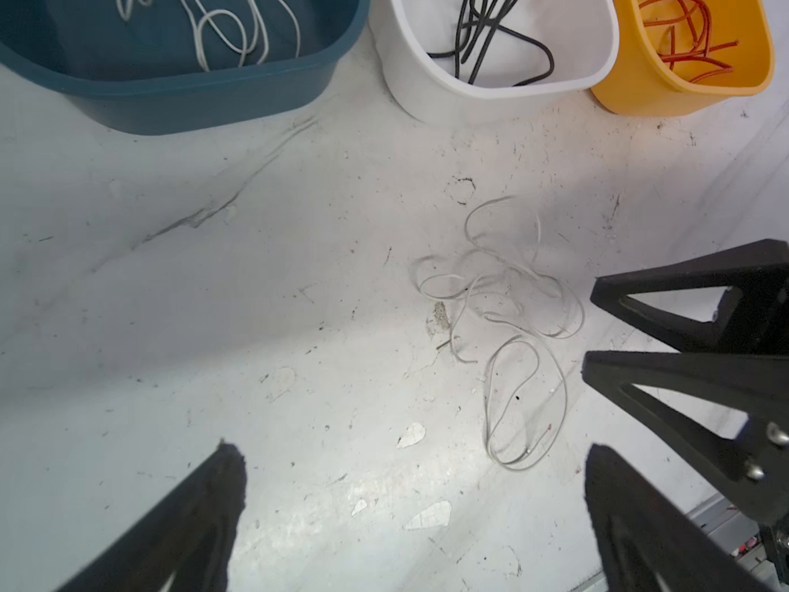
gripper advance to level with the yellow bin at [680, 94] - 24.3 centimetres
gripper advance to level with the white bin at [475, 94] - 16.1 centimetres
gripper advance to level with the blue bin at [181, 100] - 11.8 centimetres
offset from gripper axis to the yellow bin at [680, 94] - Right 20.0 centimetres, up 5.8 centimetres
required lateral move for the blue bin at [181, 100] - Left
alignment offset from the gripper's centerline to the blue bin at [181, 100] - Left 10.3 centimetres, up 6.8 centimetres
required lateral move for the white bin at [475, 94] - Right
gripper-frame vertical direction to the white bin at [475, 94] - Up
